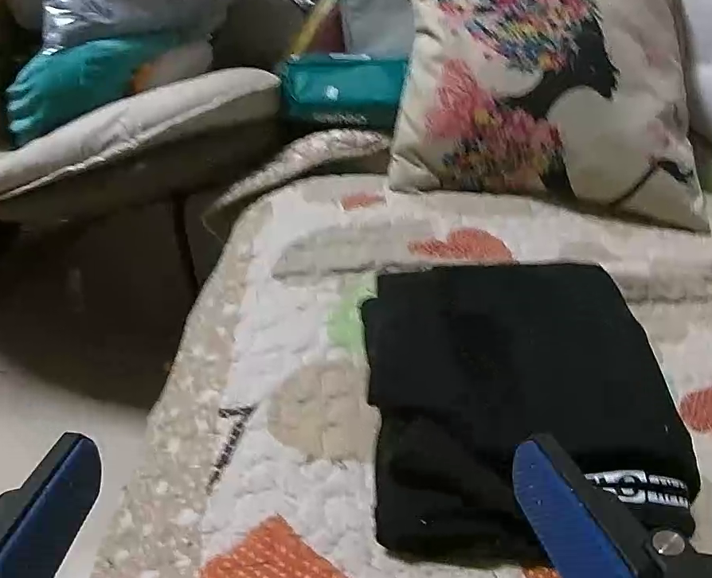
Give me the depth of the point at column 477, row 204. About 48.3 centimetres
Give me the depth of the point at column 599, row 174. About 45.4 centimetres
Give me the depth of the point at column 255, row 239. About 45.2 centimetres
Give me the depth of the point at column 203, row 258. About 73.5 centimetres
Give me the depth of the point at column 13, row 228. About 107.7 centimetres
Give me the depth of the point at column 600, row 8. About 43.5 centimetres
